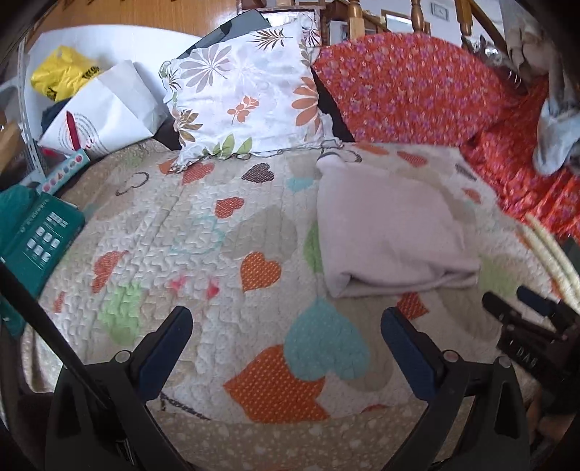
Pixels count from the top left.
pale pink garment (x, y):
(387, 228)
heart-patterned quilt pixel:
(225, 275)
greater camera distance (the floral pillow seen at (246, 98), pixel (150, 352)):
The floral pillow seen at (246, 98)
